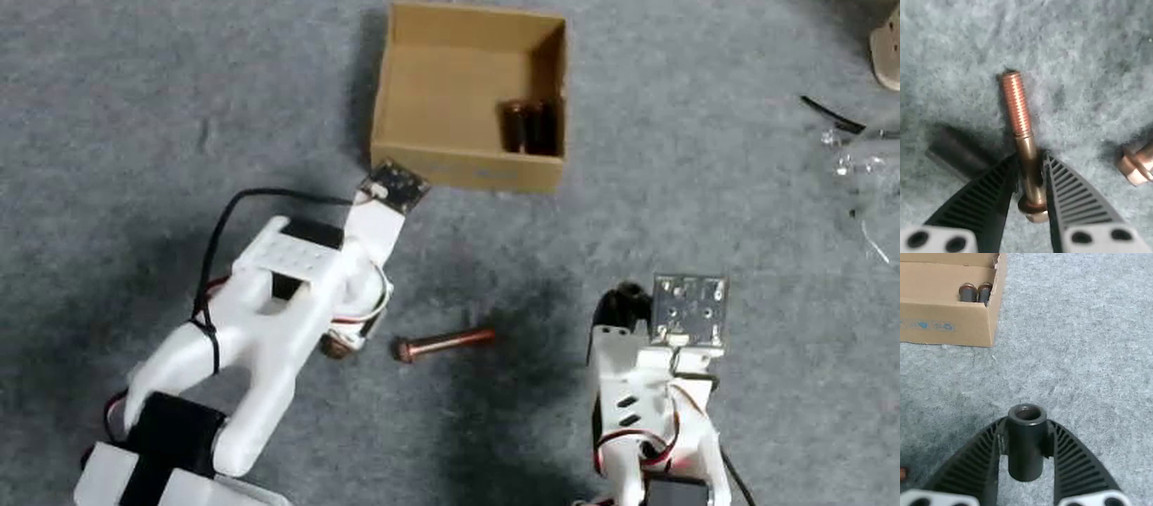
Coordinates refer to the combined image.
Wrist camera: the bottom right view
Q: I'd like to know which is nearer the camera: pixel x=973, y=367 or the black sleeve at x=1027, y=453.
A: The black sleeve at x=1027, y=453
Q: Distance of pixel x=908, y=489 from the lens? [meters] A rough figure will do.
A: 0.17 m
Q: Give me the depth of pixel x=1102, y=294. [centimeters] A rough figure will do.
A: 30 cm
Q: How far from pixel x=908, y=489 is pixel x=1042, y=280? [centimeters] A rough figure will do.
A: 27 cm
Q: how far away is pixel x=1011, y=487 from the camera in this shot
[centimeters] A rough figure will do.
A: 17 cm
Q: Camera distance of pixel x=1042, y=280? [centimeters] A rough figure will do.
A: 31 cm
